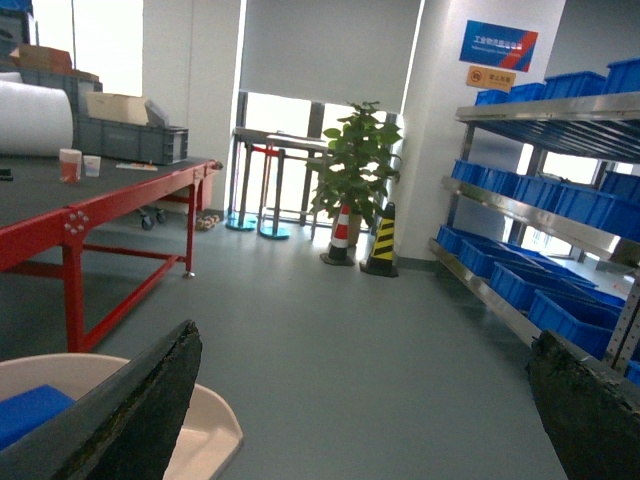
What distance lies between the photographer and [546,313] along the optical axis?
6.754 feet

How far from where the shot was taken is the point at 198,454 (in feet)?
0.925

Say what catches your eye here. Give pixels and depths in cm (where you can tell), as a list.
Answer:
- potted plant [355, 165]
- red-framed table [95, 205]: 148.1 cm

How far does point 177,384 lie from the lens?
0.279 feet

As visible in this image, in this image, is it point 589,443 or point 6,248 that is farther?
point 6,248

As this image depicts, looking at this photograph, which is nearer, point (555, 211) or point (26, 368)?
point (26, 368)

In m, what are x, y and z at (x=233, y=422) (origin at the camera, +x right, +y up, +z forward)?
(-0.076, -0.141, 0.323)

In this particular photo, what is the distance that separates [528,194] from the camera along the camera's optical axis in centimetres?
236.1

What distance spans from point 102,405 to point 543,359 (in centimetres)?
9.3

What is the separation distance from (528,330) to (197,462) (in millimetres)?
2235

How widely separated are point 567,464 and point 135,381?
0.300 feet

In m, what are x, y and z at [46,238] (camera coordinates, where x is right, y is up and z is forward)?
(-0.848, 0.028, 1.199)

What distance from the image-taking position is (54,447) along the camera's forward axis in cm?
6.2

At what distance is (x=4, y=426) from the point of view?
0.254 m

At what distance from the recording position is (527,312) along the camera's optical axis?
225.8 centimetres

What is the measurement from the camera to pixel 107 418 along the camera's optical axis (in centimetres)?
6.7

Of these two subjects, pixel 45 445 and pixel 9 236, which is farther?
pixel 9 236
